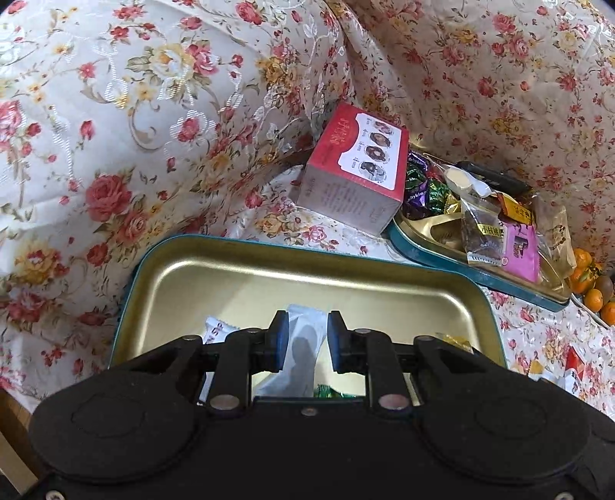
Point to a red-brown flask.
can't see any red-brown flask
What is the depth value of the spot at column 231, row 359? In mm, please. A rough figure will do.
79 millimeters
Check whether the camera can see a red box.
yes
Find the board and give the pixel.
not in this picture
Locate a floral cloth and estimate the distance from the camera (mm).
column 154, row 115, 128 millimeters
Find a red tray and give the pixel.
not in the image
